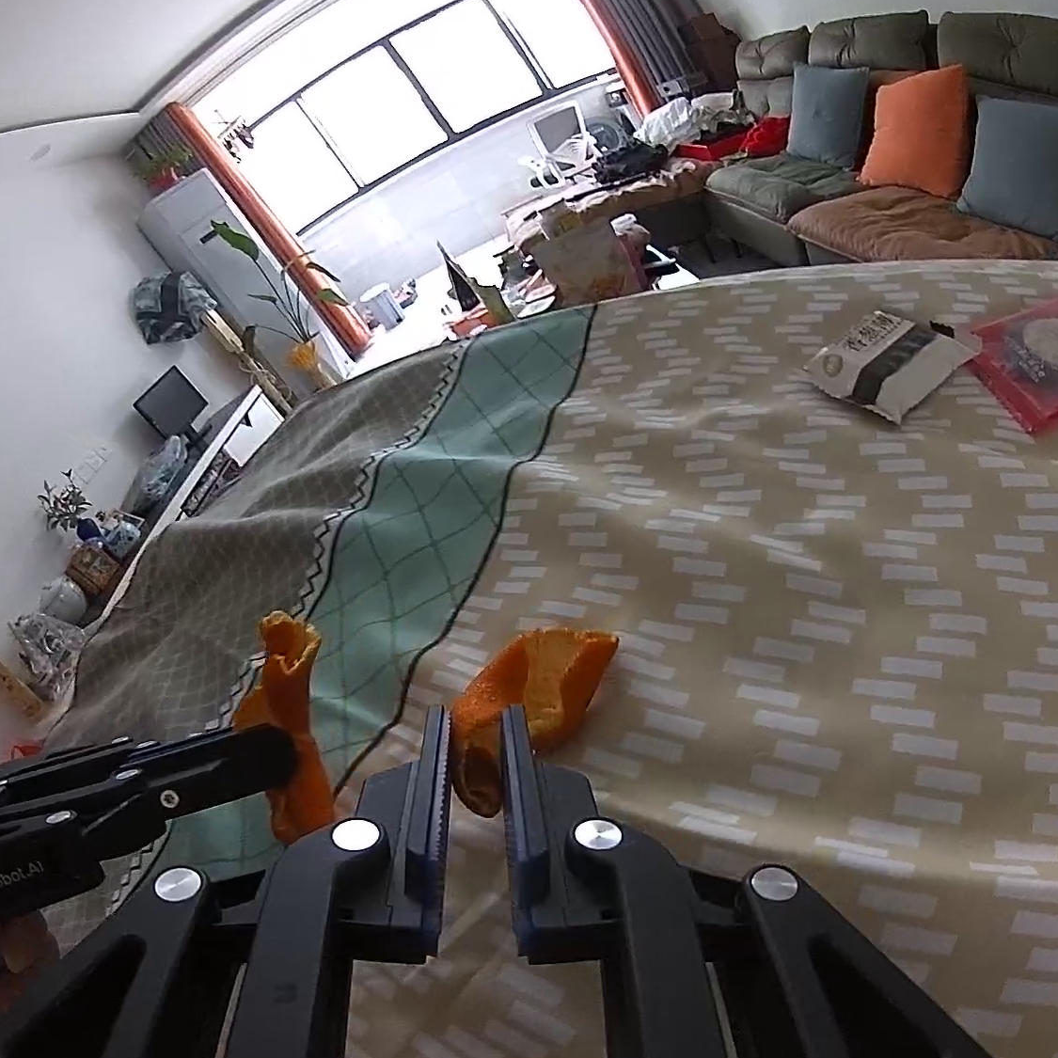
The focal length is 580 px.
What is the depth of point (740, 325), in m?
0.220
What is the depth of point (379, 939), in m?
0.065
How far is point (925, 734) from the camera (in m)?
0.093
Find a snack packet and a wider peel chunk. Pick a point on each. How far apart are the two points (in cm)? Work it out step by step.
Snack packet: pixel (889, 363), depth ≈ 15.1 cm
Wider peel chunk: pixel (542, 685), depth ≈ 14.6 cm
Offset in the image plane ≈ 16.2 cm
Depth offset = 15.1 - 14.6 = 0.5 cm
Distance = √(offset in the image plane² + depth offset²) = √(16.2² + 0.5²) = 16.2 cm
